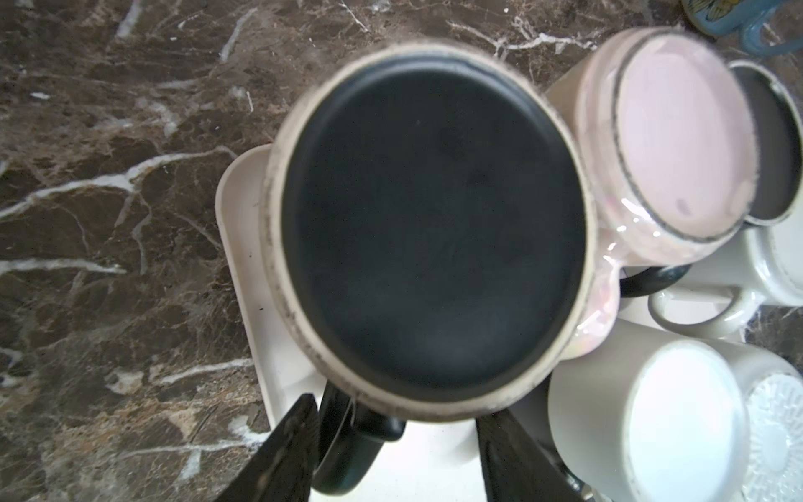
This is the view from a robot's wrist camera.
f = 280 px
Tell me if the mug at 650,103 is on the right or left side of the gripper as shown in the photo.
right
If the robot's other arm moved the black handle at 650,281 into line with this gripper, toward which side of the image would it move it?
left
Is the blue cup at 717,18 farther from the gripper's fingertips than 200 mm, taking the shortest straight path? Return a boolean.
true
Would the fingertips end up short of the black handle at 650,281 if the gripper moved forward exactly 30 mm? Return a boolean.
true
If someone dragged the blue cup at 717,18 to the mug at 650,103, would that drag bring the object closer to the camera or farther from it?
closer
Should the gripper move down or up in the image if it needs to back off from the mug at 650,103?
down
